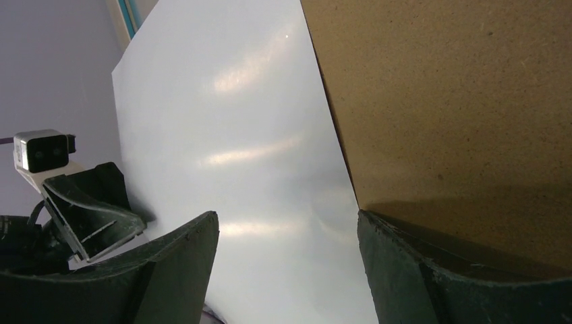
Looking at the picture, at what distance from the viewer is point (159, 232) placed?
0.328 metres

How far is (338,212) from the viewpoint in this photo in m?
0.160

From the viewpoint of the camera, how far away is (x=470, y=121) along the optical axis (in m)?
0.093

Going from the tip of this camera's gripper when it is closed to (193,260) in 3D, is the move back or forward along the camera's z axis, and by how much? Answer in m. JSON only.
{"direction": "back", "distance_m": 0.041}

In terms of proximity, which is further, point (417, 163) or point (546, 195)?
point (417, 163)

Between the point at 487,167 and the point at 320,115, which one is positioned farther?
the point at 320,115

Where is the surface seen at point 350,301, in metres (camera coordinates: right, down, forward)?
(0.036, 0.082, 0.177)

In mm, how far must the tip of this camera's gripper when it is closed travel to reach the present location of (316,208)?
30

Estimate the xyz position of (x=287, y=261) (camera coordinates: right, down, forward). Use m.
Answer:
(-0.003, 0.069, 0.212)

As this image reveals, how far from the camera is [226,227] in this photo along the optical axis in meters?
0.250

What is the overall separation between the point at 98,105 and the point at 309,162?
0.794 m

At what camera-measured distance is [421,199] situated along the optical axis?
0.387 feet

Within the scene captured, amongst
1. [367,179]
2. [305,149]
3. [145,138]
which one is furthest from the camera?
[145,138]

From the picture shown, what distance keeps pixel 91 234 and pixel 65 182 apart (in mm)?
66

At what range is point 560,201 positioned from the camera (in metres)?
0.080

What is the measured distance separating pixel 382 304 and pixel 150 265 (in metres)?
0.083

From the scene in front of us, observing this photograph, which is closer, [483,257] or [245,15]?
[483,257]

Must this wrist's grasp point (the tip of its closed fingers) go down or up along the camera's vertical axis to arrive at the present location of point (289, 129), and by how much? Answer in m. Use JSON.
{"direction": "up", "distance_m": 0.047}

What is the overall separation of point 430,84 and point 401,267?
62 millimetres

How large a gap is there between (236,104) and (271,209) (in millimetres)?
77

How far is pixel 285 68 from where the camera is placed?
16.1 cm

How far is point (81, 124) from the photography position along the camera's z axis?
73.7 cm

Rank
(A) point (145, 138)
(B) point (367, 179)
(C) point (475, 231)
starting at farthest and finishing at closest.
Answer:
(A) point (145, 138) → (B) point (367, 179) → (C) point (475, 231)

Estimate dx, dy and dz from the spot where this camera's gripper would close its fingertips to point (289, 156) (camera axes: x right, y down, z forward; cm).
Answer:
(0.0, -3.2, 2.8)

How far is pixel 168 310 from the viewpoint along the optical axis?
0.086 m

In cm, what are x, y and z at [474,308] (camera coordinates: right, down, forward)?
(3.5, 2.7, 5.5)

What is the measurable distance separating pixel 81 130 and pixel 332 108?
0.816 metres
